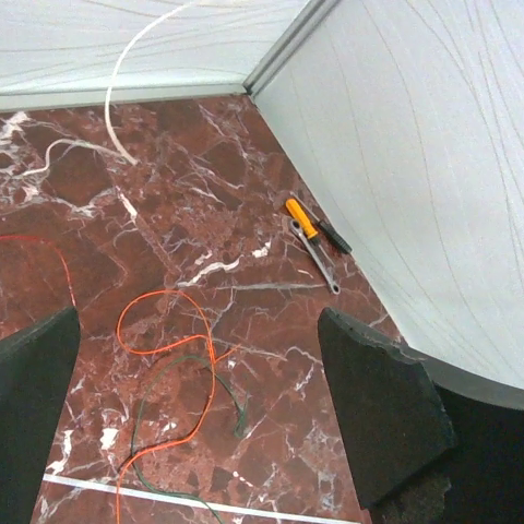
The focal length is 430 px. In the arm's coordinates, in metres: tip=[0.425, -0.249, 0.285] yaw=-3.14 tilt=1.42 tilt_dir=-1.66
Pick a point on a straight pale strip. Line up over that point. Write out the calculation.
Straight pale strip: at (85, 485)
Spot straight below the gripper: (17, 424)
Offset right in the picture: about 0.066 m
Offset up in the picture: about -0.045 m
Picture right, in the arm's axes = (cos(yaw), sin(yaw)) = (cos(-3.14), sin(-3.14)) = (-1.000, -0.002)
Picture up, in the arm's axes = (-sin(yaw), cos(yaw)) = (0.002, -1.000)
Move = offset right * picture right + offset up * picture up = 0.066 * (-1.000, -0.002) + (-0.045) * (0.002, -1.000) = (-0.066, 0.045) m
Target = tip + move = (0.425, -0.249) + (-0.066, 0.045) = (0.359, -0.204) m
Length of the move = sqrt((-0.066)^2 + 0.045^2) = 0.080 m
Lined up to begin with (within 0.02 m)? 0.080 >= 0.02, so no
